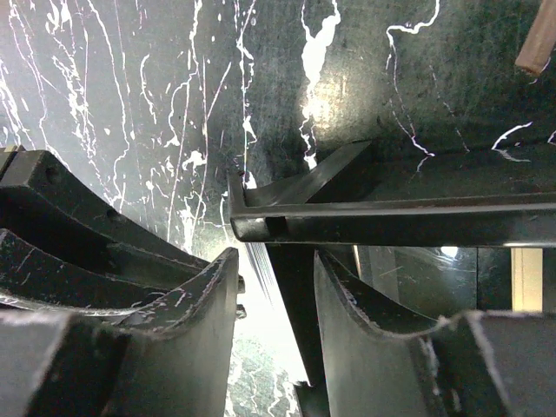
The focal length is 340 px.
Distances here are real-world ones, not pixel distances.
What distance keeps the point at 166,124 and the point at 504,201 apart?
0.190 metres

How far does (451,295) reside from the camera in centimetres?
15.9

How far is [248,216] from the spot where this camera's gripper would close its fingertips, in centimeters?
5.4

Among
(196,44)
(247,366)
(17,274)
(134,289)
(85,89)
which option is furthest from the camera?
(247,366)

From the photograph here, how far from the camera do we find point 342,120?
15.4 cm

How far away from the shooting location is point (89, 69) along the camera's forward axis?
22.3cm

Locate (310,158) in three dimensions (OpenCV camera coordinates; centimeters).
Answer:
(1.5, -2.7, 17.0)

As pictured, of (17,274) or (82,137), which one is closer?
(17,274)

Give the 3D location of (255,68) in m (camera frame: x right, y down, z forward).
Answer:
(-0.012, -0.070, 0.164)

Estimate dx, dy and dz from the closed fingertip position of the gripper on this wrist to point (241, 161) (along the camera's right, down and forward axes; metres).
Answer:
(-0.021, -0.048, 0.043)

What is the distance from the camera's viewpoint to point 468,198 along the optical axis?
0.073m

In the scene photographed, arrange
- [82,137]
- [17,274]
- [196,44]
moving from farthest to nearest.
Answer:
[82,137] → [196,44] → [17,274]

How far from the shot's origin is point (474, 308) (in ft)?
0.509

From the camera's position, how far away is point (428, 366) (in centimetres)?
4.2

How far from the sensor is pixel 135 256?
0.158 metres

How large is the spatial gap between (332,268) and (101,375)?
0.275 ft

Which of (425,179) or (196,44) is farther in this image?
(196,44)

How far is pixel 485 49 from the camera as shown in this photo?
0.118m

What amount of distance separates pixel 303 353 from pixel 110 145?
7.86 inches

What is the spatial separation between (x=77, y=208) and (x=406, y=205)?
132mm

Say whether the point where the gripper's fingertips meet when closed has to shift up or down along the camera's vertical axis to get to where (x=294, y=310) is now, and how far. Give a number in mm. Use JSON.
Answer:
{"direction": "down", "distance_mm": 22}

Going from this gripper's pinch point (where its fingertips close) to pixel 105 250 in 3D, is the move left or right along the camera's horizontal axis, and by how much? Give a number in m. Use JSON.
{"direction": "left", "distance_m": 0.078}

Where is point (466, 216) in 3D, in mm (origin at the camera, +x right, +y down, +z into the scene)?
(39, 1, 71)

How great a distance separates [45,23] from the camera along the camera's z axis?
0.225 meters

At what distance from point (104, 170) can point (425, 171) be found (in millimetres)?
236

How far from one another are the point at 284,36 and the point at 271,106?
0.106ft

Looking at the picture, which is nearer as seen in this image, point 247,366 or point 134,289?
point 134,289
